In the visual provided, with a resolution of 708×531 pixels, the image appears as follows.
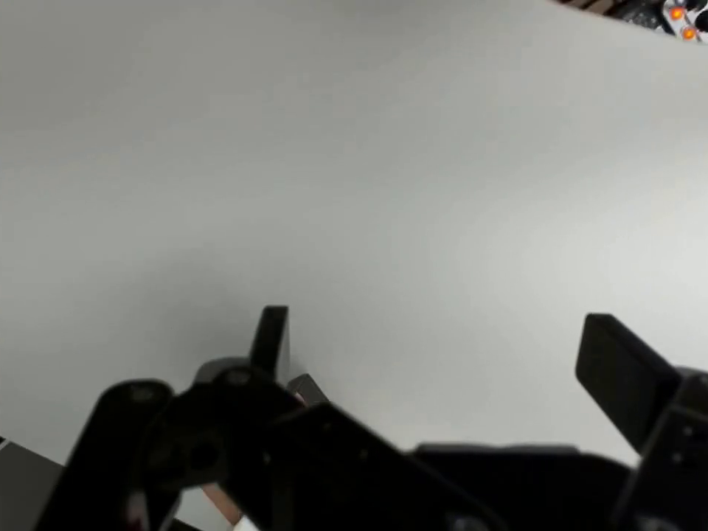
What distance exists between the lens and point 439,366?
584 millimetres

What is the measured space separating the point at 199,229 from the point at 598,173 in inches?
15.77

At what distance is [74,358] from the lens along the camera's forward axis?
28.13 inches

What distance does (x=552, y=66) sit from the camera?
45.2 centimetres

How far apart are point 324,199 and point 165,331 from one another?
0.905ft

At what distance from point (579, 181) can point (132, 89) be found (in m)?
0.44

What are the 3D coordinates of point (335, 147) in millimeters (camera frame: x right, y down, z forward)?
(-18, -113, 521)

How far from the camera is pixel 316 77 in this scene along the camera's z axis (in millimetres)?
501

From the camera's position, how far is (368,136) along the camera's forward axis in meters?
0.51

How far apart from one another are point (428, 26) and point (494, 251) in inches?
8.34

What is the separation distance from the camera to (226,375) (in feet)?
0.37

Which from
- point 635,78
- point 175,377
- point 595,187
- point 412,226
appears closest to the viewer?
point 635,78

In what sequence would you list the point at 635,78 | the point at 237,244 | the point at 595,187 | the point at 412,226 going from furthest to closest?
1. the point at 237,244
2. the point at 412,226
3. the point at 595,187
4. the point at 635,78

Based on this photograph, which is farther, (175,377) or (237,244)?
(175,377)

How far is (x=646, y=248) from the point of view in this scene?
489 mm

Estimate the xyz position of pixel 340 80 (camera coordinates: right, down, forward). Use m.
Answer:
(-0.013, -0.170, 0.497)

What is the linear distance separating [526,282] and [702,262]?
0.476 ft

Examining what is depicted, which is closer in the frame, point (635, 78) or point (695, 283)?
point (635, 78)

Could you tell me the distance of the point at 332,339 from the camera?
605 millimetres

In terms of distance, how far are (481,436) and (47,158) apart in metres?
0.58

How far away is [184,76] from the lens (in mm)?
531

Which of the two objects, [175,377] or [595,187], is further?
[175,377]

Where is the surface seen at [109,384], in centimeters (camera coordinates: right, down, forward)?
(-32.9, 16.0, 71.7)
